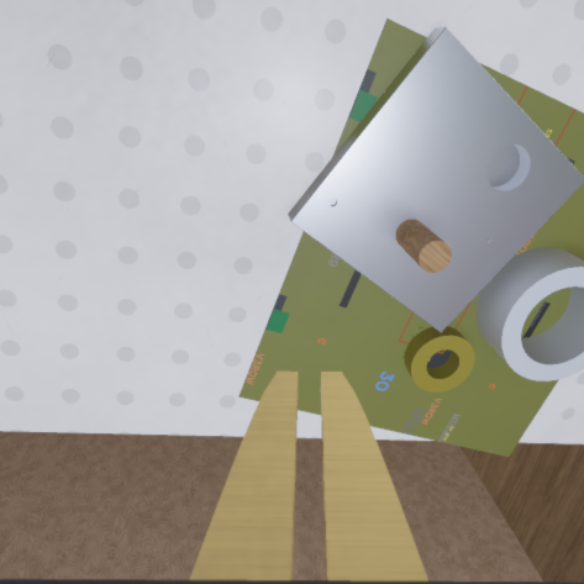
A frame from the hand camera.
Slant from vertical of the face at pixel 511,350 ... 90 degrees
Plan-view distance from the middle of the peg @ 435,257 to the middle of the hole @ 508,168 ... 9.0 centimetres
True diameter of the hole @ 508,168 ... 3.6 centimetres
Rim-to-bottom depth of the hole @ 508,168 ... 1.5 centimetres
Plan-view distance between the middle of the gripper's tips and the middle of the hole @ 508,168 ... 19.8 centimetres
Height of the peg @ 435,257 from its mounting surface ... 5.3 centimetres
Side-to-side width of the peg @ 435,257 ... 2.4 centimetres
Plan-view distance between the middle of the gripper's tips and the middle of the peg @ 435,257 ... 13.0 centimetres
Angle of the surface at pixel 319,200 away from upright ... 89 degrees
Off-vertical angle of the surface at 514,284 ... 0 degrees
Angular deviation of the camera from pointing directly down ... 26 degrees
